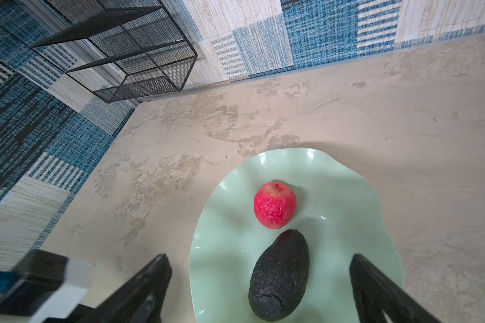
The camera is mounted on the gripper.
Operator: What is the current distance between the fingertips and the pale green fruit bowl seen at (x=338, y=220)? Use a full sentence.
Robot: Measured at the fingertips, my distance to the pale green fruit bowl seen at (x=338, y=220) is 172 millimetres.
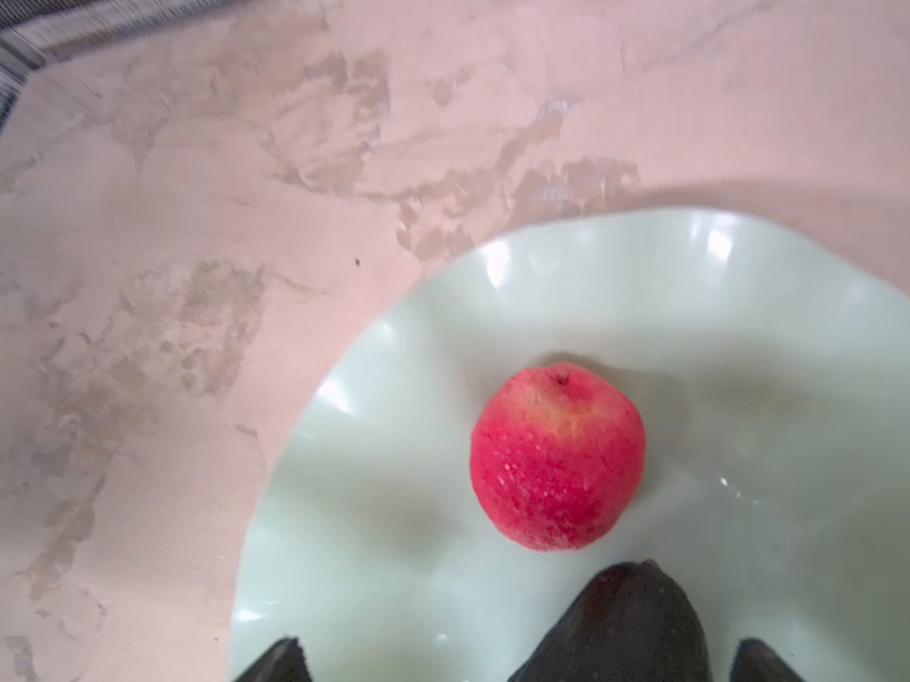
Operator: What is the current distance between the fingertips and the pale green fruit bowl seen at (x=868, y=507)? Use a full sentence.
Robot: Measured at the fingertips, my distance to the pale green fruit bowl seen at (x=868, y=507) is 110 millimetres.
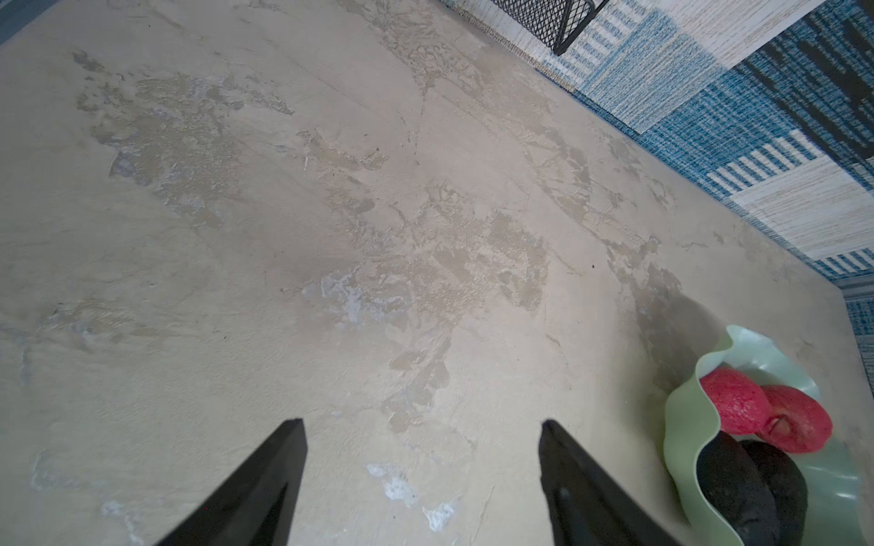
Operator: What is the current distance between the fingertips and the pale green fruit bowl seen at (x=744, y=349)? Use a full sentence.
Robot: Measured at the fingertips, my distance to the pale green fruit bowl seen at (x=744, y=349) is 391 millimetres.
